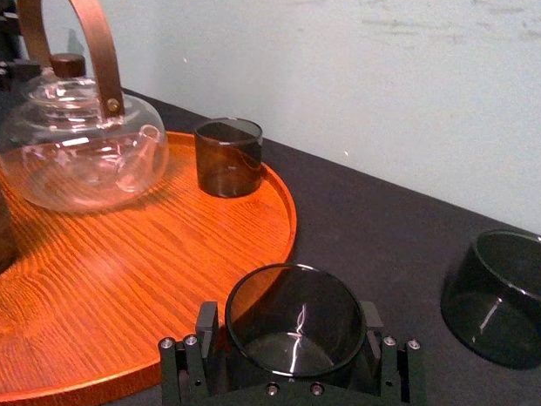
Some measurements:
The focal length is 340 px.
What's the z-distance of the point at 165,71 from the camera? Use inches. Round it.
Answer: 23 inches.
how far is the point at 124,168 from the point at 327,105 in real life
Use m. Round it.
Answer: 0.26 meters.
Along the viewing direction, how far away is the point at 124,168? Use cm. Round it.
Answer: 29 centimeters.
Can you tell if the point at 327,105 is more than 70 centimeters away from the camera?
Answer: No.
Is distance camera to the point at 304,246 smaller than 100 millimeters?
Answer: No.
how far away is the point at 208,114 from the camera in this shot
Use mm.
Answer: 568 millimeters.
